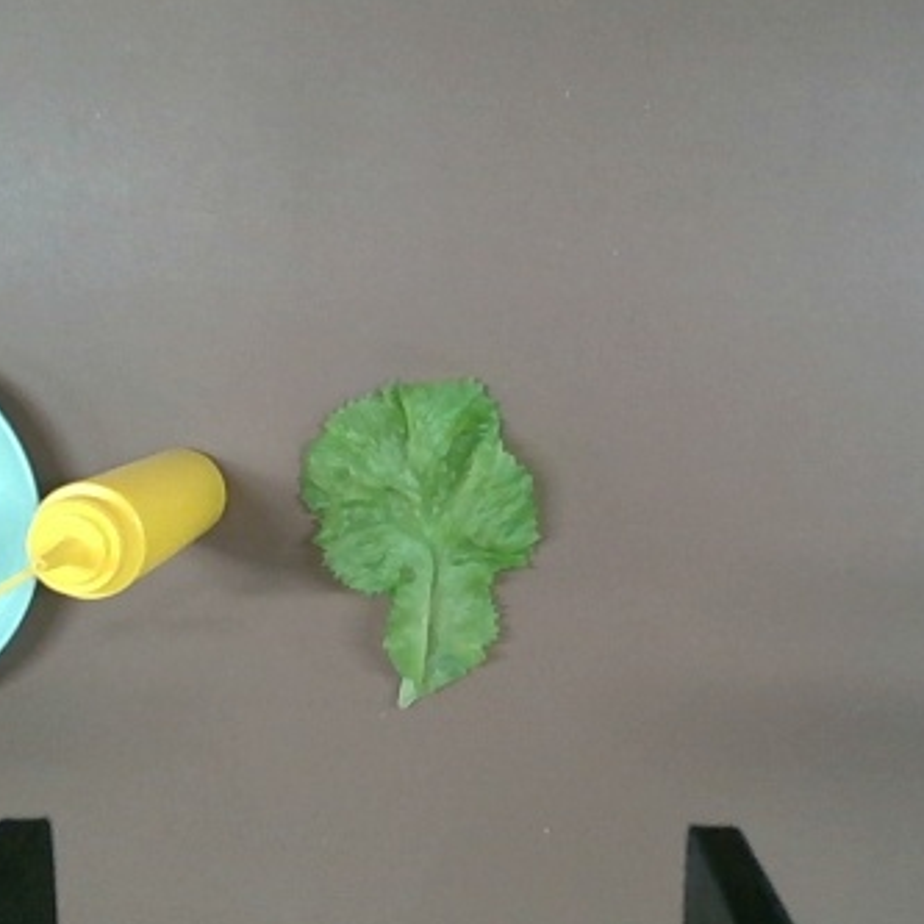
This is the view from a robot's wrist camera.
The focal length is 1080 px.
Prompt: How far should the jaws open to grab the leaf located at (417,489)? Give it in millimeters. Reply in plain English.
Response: The width of the leaf located at (417,489) is 110 mm.

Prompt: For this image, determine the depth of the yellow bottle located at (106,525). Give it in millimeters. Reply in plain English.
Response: From the viewpoint of this photo, the yellow bottle located at (106,525) is 419 mm away.

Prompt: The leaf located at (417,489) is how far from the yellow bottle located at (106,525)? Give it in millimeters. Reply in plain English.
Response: From the yellow bottle located at (106,525) to the leaf located at (417,489) it is 173 mm.

